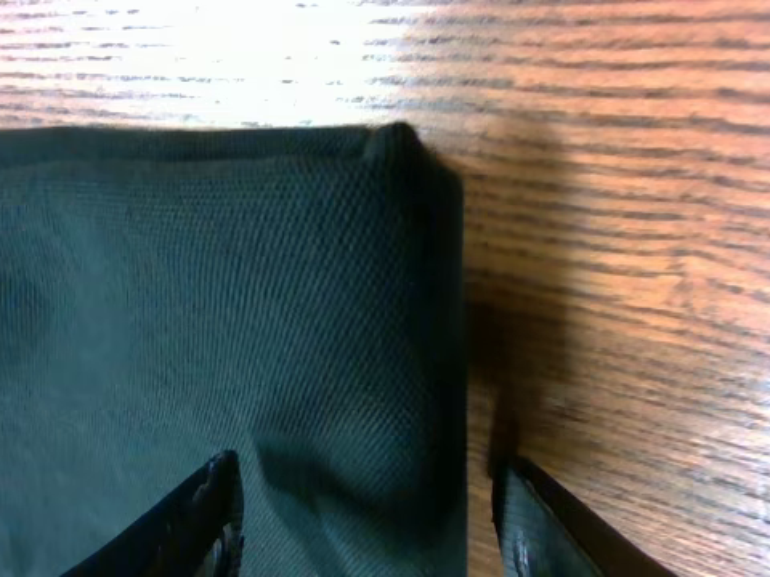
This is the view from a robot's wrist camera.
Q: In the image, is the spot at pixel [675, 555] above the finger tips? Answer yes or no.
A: no
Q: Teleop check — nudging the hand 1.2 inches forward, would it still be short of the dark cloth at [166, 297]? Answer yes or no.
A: no
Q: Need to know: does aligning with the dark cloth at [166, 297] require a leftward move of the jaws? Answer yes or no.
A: yes
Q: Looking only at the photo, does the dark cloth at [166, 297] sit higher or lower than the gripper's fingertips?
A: higher
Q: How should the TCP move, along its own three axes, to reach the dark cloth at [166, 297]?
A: left: 1.6 inches, then up: 1.1 inches, then forward: 0.8 inches
